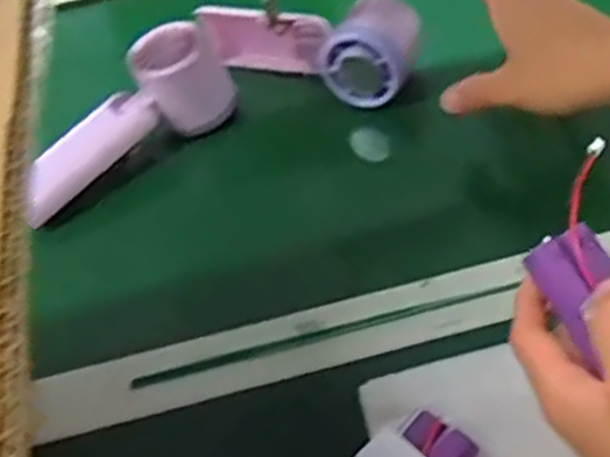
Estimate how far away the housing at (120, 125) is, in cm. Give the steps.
Opposite edges: (28, 202), (235, 84)
True size ≈ 15.4 cm
Size in pixels = √((235 − 28)² + (202 − 84)²) = 238 px
Focal length ≈ 820 px
Distance from the camera = focal length × true size ÷ size in pixels = 820 × 15.4 ÷ 238 = 53.1 cm
